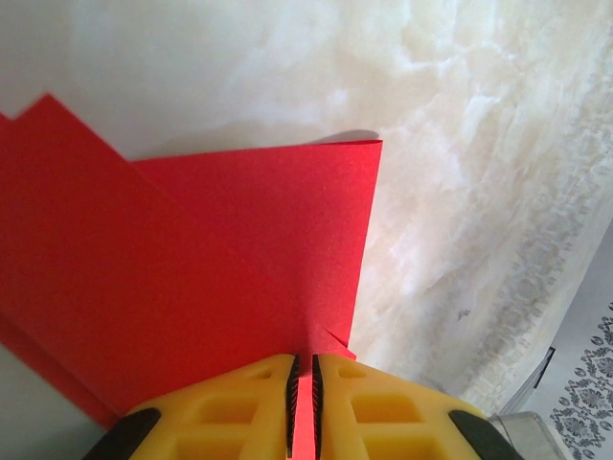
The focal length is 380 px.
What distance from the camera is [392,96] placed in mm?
82

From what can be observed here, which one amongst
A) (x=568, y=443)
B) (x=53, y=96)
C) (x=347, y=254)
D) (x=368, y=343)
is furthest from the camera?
(x=568, y=443)

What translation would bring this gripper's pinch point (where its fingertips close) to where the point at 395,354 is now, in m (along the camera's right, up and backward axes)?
(0.034, -0.011, -0.046)

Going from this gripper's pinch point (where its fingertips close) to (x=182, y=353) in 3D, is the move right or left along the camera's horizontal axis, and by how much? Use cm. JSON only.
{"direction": "left", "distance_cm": 2.2}

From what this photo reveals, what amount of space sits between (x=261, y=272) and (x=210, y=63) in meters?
0.038

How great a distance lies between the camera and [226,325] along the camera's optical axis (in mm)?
72

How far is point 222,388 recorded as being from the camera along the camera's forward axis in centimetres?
7.2

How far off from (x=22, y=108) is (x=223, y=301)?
0.042 m

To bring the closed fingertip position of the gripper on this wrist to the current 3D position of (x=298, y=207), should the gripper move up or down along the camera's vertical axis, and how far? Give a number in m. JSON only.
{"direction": "up", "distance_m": 0.039}

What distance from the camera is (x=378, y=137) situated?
0.084m

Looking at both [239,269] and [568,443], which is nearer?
[239,269]

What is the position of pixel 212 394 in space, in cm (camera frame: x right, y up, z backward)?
(-1.7, -3.0, -7.1)

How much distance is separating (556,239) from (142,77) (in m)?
0.304

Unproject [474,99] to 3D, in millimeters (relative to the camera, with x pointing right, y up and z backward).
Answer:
(50, 38, -107)

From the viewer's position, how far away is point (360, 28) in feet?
0.224

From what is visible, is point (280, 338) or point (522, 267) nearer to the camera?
point (280, 338)

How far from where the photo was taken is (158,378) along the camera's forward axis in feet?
0.216

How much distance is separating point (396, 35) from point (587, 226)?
0.375m

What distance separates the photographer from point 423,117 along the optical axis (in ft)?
0.307

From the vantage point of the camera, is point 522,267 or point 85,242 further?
point 522,267

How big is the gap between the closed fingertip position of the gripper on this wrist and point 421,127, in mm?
68

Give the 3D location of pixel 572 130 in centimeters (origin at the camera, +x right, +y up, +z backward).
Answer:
(14.0, 5.3, -19.2)

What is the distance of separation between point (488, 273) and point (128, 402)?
0.562 feet

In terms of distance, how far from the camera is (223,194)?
0.061 meters

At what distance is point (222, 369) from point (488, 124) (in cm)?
10.7

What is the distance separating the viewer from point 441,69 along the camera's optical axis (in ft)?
0.296

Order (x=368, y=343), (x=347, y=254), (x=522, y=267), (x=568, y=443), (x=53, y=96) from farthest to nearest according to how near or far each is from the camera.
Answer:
1. (x=568, y=443)
2. (x=522, y=267)
3. (x=368, y=343)
4. (x=347, y=254)
5. (x=53, y=96)
